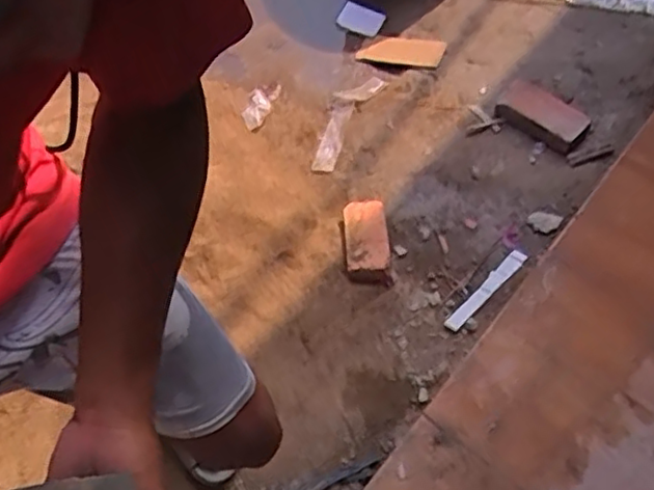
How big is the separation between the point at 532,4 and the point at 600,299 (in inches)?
31.01

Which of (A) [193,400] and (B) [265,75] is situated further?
(B) [265,75]

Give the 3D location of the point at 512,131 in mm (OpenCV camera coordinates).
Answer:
(360, -221, 1351)

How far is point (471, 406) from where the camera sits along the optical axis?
3.542 ft

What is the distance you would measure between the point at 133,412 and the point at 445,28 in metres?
1.333

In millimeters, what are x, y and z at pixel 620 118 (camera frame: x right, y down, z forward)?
(573, -246, 1357)

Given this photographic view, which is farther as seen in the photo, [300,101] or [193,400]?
[300,101]

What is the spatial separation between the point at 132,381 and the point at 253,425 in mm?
225

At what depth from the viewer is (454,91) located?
1481 mm

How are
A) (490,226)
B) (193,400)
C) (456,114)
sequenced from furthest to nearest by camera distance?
(456,114)
(490,226)
(193,400)

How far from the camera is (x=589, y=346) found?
1.105 meters

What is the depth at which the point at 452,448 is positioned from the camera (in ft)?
3.437

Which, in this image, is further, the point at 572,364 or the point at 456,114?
the point at 456,114

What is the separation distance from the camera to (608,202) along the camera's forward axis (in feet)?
4.182

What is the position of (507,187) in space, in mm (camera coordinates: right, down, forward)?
(342, -109, 1319)

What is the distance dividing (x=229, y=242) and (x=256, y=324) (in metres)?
0.154

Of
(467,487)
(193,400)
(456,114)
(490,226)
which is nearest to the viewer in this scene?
(193,400)

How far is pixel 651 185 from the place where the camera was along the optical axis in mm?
1299

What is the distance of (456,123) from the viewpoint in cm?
143.0

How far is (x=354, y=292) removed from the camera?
1.207 m

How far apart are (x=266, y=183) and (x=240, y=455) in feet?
2.414

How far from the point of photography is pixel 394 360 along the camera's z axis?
1.156m

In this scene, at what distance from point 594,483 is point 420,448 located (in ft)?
0.856
